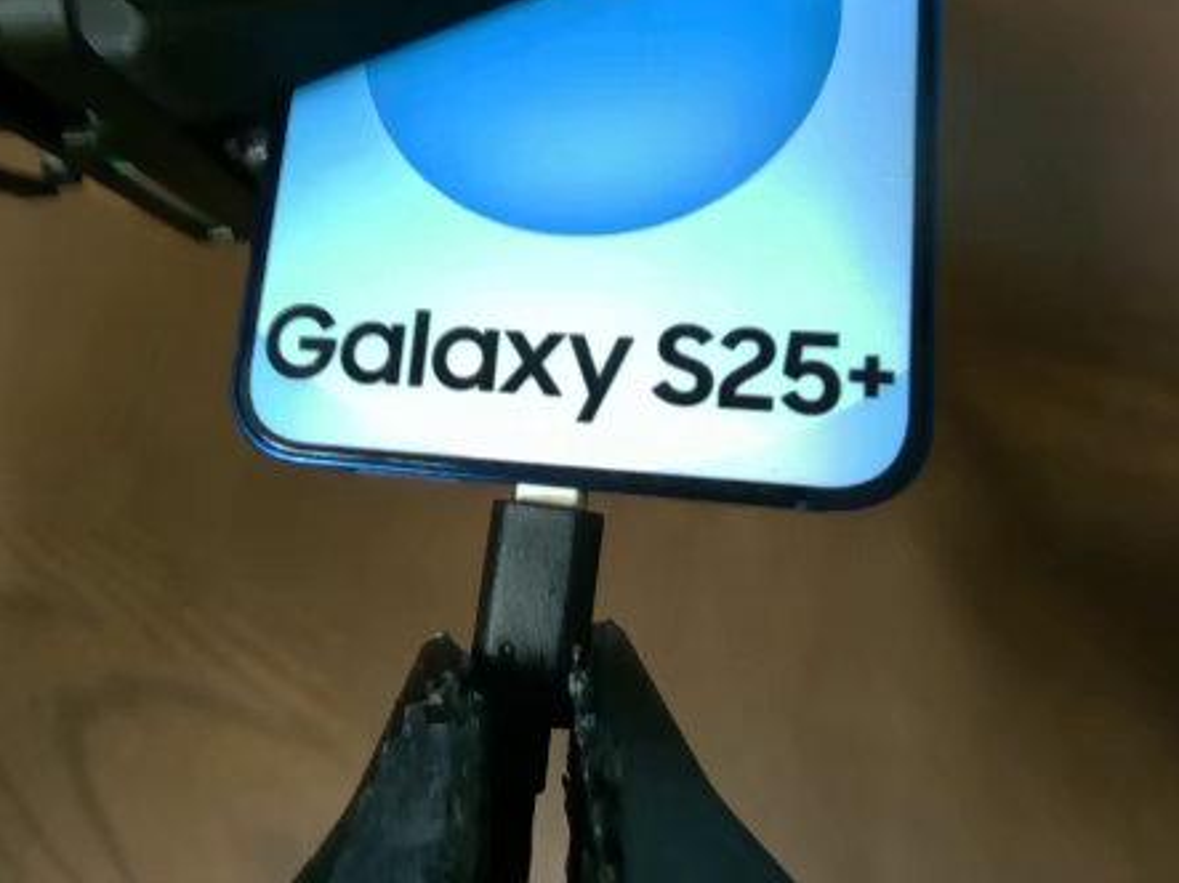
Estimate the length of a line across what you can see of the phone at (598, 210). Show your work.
Physical size ≈ 7.5 cm
Edge pixels: (268, 204), (930, 218)
Size in the image = sqrt((930 - 268)^2 + (218 - 204)^2) = 662 px
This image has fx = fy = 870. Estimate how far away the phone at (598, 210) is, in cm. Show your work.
Distance from the camera = focal length * physical size / size in the image = 870 * 7.5 / 662 = 9.9 cm
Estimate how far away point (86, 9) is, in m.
0.083
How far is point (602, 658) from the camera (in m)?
0.082
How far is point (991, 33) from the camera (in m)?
0.340
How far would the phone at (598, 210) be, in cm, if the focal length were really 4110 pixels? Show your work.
Distance from the camera = focal length * physical size / size in the image = 4110 * 7.5 / 662 = 46.6 cm
